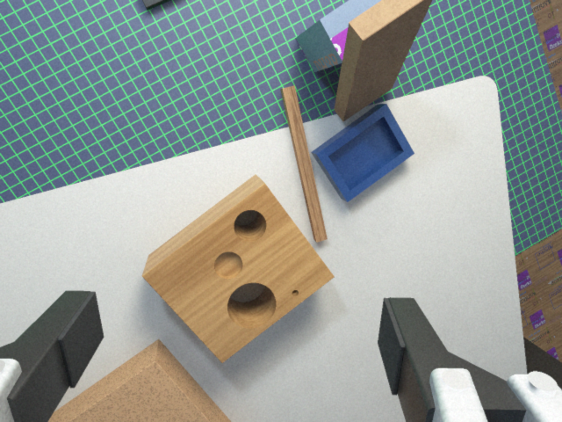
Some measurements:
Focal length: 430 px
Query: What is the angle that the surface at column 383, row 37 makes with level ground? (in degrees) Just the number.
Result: 64
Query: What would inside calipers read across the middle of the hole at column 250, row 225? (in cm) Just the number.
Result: 3
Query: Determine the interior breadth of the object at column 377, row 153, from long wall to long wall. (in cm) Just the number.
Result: 4
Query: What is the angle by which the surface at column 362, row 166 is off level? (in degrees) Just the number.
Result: 0
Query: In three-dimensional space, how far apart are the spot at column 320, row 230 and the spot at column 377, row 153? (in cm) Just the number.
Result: 9
